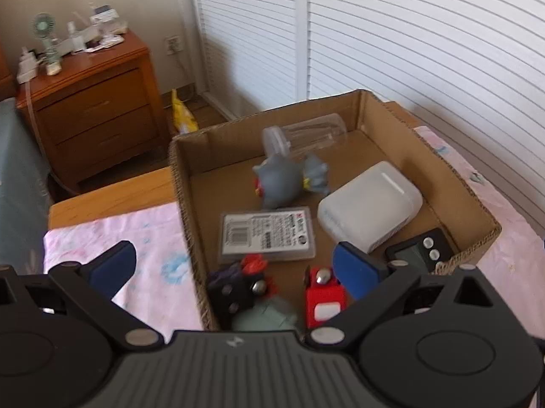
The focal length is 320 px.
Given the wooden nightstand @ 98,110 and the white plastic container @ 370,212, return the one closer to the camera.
the white plastic container
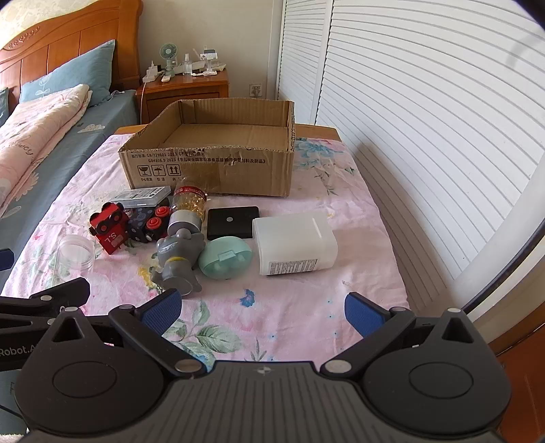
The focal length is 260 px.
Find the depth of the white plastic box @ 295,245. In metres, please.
0.258 m
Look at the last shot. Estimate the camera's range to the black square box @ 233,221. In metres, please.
0.319 m
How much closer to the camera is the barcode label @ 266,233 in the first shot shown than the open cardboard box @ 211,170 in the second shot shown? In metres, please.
0.046 m
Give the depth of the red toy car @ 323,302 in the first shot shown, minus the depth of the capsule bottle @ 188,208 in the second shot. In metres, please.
-0.087 m
